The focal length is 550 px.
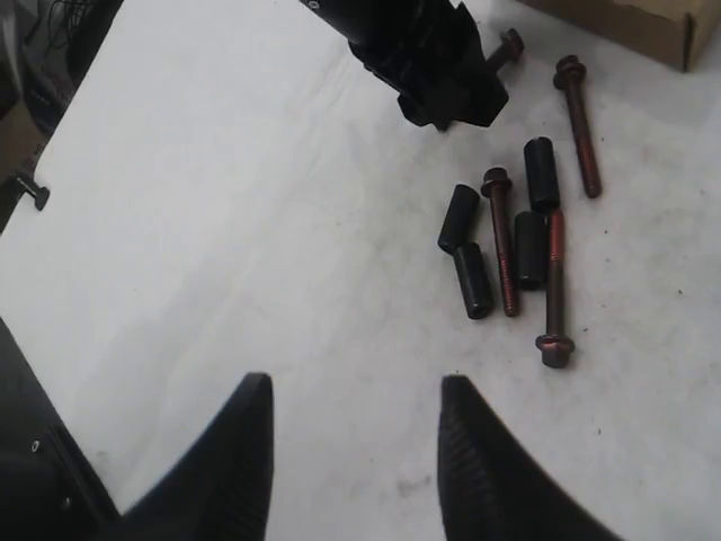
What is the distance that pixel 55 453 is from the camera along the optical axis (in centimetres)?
45.0

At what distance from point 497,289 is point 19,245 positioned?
1.655ft

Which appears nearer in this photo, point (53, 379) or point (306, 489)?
point (306, 489)

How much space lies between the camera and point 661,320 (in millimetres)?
265

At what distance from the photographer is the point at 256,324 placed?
1.292ft

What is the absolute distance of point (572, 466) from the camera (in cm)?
26.4

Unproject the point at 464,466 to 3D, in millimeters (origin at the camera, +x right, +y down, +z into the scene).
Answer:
(17, 38, 100)

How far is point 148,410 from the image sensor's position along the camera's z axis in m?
0.421

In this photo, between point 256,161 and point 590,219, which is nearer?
point 590,219

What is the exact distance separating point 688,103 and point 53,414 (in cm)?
51.2

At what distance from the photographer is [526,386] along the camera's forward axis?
0.286 meters

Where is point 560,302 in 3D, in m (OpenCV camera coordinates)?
(0.098, 0.028, 0.287)

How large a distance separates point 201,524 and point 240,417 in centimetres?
2.6

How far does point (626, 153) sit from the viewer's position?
29.9cm

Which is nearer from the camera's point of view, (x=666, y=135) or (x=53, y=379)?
(x=666, y=135)

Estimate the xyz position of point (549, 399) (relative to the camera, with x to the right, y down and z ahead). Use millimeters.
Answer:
(90, 74, 279)

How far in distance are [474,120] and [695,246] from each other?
0.426ft

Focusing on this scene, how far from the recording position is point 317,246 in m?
0.390

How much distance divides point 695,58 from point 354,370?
250 millimetres

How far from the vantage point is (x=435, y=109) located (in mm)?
309

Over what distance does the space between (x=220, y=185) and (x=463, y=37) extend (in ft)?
0.838
